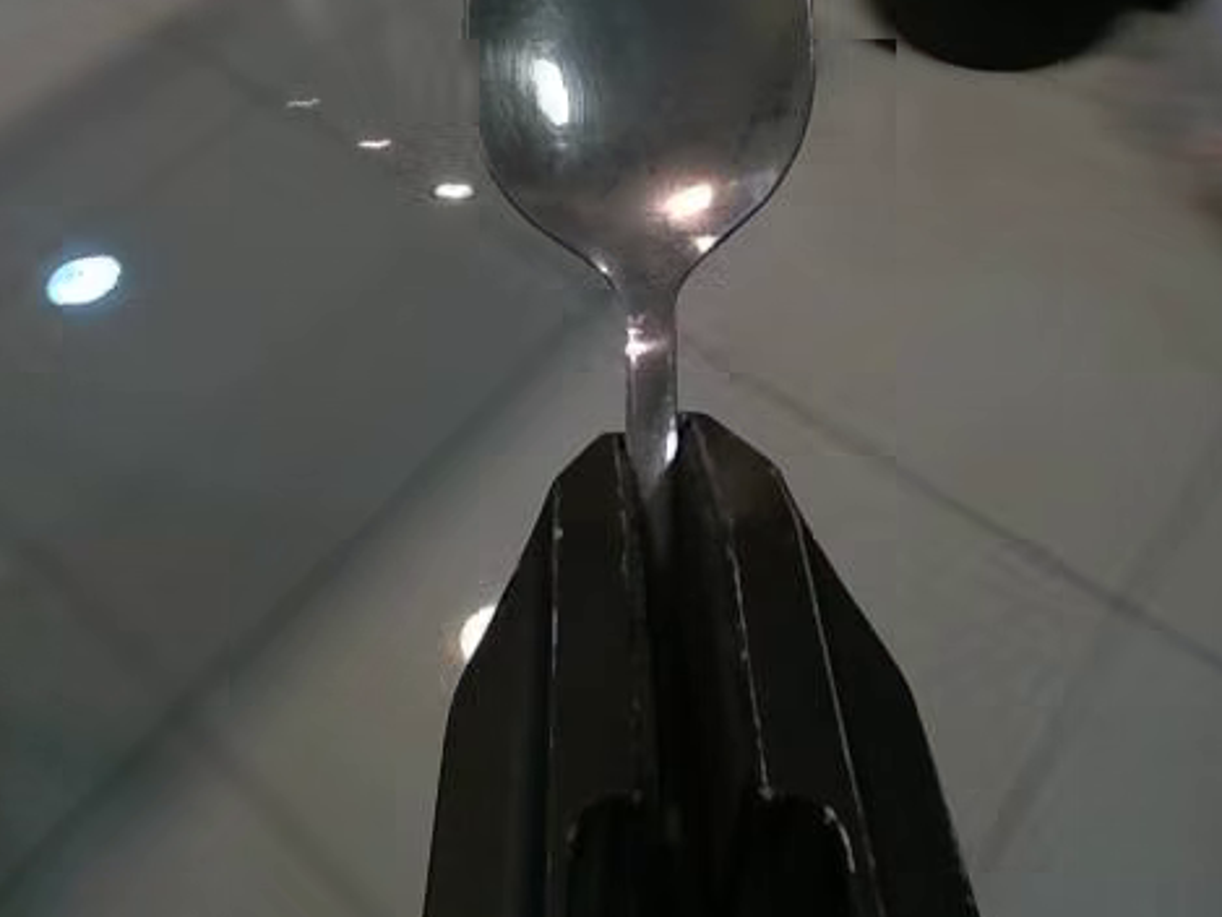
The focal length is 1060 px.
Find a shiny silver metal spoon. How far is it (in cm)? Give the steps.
Pixel: (642, 11)
Opposite edges: (483, 136), (807, 102)
Apparent size = √((807 - 483)² + (136 - 102)²) = 326 px
Real size ≈ 4.0 cm
Depth = focal length × real size / apparent size = 1060 × 4.0 / 326 = 13.0 cm
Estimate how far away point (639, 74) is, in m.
0.12
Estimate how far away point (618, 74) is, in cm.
12.0
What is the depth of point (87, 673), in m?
0.89
